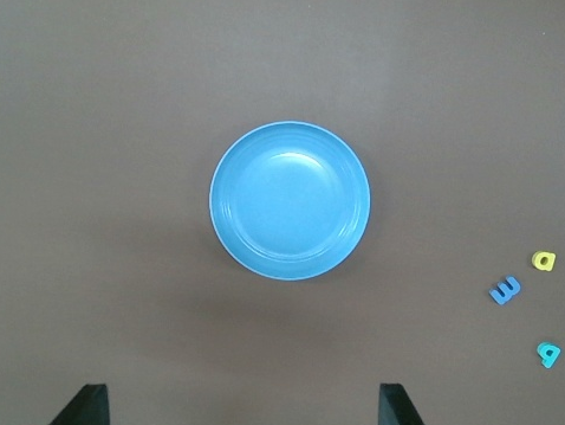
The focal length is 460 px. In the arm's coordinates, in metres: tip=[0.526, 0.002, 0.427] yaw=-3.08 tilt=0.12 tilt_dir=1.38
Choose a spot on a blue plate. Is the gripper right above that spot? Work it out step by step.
Blue plate: pixel (290, 192)
Where the gripper would land: (276, 202)
Offset right in the image ≈ 0.018 m
Offset up in the image ≈ 0.012 m
Image right, in the arm's axes = (cos(yaw), sin(yaw)) = (cos(-3.08), sin(-3.08)) = (-0.998, -0.062)
Image up, in the arm's axes = (-sin(yaw), cos(yaw)) = (0.062, -0.998)
Move = offset right · image right + offset up · image up = 0.018 · (-0.998, -0.062) + 0.012 · (0.062, -0.998) = (-0.017, -0.013) m
Goal = tip + move = (0.526, 0.002) + (-0.017, -0.013) = (0.509, -0.011) m
Distance to move = √((-0.017)² + (-0.013)²) = 0.021 m
Lined up (within 0.02 m)? 0.021 ≥ 0.02, so no
